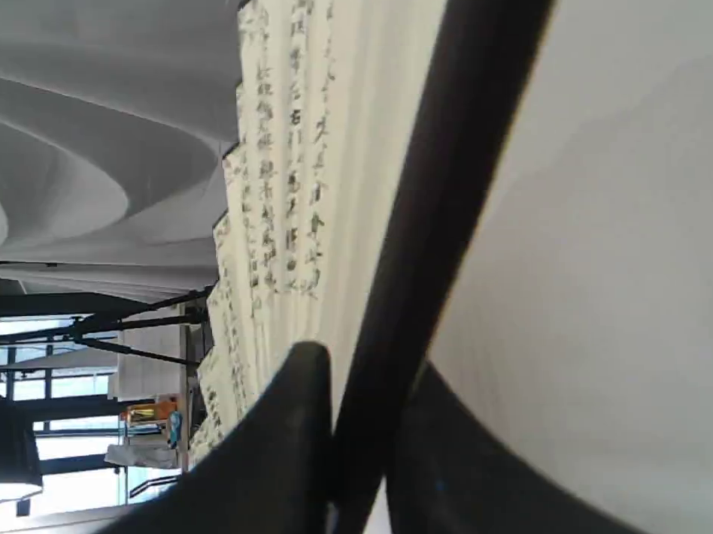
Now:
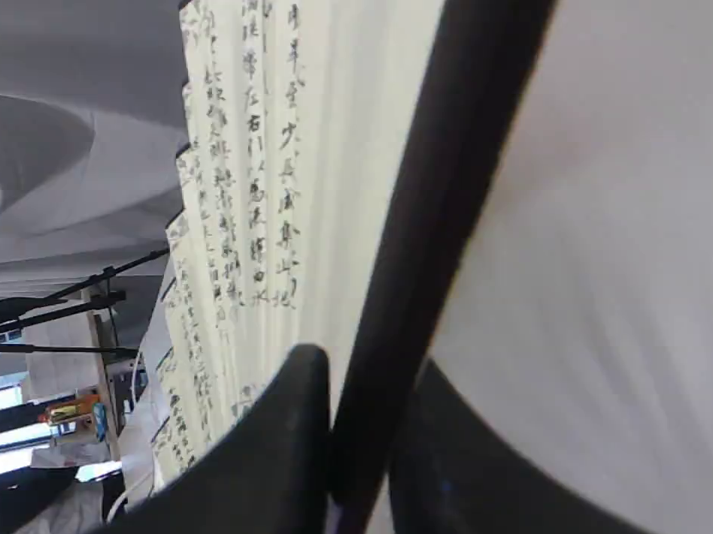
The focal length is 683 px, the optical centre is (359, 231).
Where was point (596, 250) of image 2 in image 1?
out of view
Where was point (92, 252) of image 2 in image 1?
[192, 268]
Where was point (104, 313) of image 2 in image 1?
[195, 328]
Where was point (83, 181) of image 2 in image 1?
[199, 202]
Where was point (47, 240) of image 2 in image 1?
[156, 251]
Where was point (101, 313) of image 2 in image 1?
[192, 327]
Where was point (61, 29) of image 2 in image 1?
[208, 68]
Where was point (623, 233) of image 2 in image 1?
out of view
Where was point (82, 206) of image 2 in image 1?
[193, 225]
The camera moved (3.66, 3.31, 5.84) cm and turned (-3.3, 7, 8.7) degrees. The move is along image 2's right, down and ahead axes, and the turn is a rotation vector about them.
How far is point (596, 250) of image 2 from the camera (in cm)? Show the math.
In image 1: out of view, so can't triangulate
Depth by eye ≈ 17.5 cm
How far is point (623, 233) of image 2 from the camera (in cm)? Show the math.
In image 1: out of view, so can't triangulate
Depth by eye ≈ 16.7 cm
